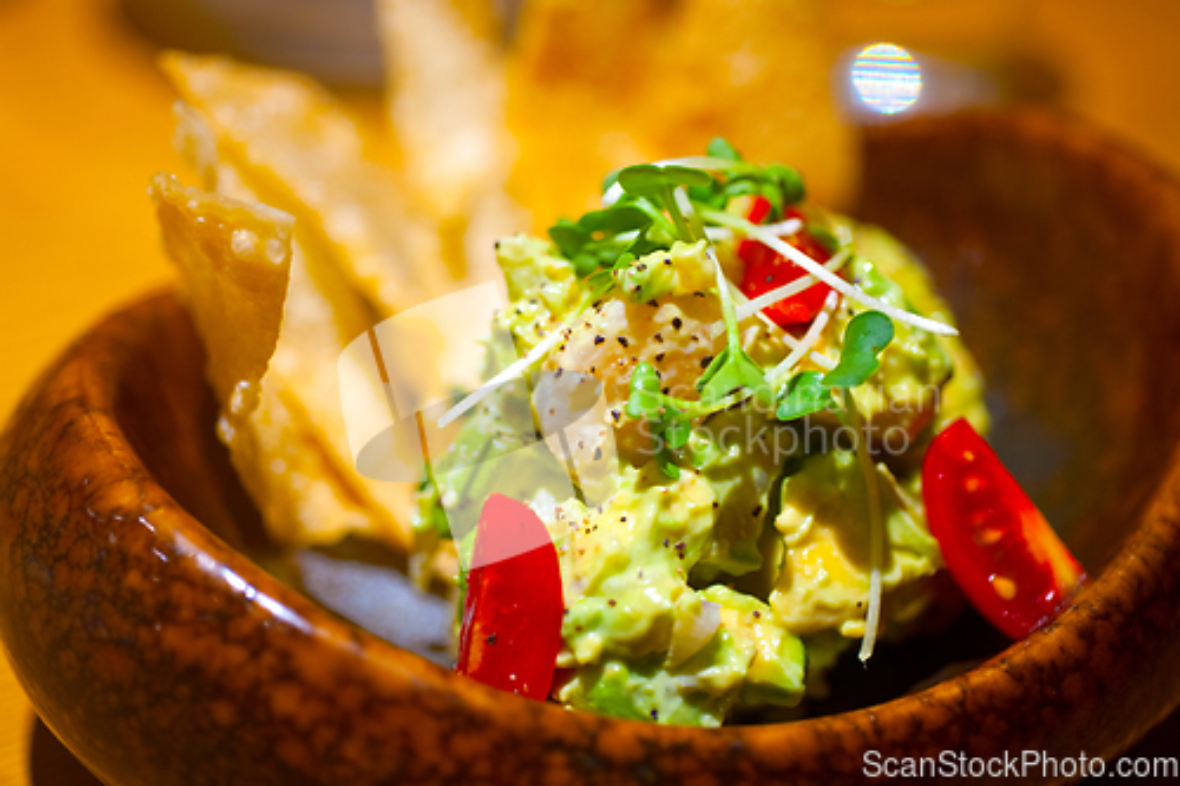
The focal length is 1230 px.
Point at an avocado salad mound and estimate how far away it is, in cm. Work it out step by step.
Position in the image: (695, 447)
Opposite edges: (553, 697), (831, 215)
Span in pixels = sqrt((831 - 553)^2 + (697 - 215)^2) = 556 px
True span ≈ 7.0 cm
Depth = focal length * true span / span in pixels = 1230 * 7.0 / 556 = 15.5 cm
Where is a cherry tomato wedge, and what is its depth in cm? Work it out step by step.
Position in the image: (994, 534)
Opposite edges: (938, 435), (1044, 621)
Span in pixels = sqrt((1044 - 938)^2 + (621 - 435)^2) = 214 px
True span ≈ 2.8 cm
Depth = focal length * true span / span in pixels = 1230 * 2.8 / 214 = 16.1 cm
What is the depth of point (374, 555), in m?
0.191
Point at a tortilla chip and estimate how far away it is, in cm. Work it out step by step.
Position in the image: (300, 388)
Opposite edges: (201, 114), (338, 539)
Span in pixels = sqrt((338 - 201)^2 + (539 - 114)^2) = 447 px
True span ≈ 7.1 cm
Depth = focal length * true span / span in pixels = 1230 * 7.1 / 447 = 19.5 cm
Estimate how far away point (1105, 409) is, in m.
0.204
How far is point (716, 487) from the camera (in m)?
0.151
